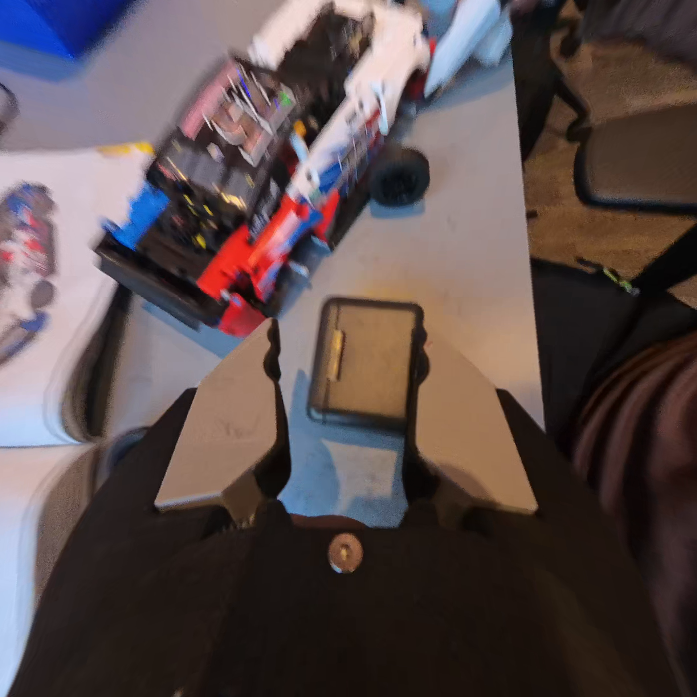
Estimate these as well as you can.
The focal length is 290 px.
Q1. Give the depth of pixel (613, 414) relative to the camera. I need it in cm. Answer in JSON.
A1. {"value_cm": 23.1}

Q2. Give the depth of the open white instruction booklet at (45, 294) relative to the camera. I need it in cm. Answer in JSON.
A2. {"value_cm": 22.3}

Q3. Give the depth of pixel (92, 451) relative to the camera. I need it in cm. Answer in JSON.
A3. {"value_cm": 19.9}

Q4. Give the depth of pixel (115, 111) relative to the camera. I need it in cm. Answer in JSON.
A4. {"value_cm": 28.3}

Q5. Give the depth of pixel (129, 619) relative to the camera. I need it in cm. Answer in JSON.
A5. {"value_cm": 4.3}

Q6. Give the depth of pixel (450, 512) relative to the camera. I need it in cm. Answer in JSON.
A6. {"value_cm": 6.6}

